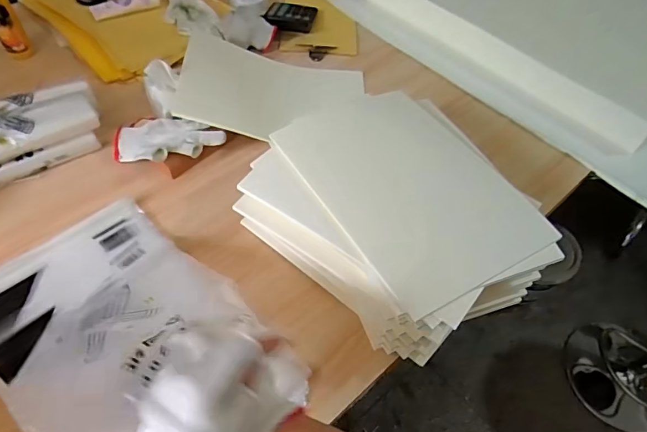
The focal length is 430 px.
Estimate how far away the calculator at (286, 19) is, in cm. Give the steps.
Opposite edges: (263, 14), (314, 22)
Actual size ≈ 12.3 cm
Size in pixels = sqrt((314 - 263)^2 + (22 - 14)^2) = 52 px
Distance from the camera = focal length * actual size / size in pixels = 430 * 12.3 / 52 = 101.7 cm
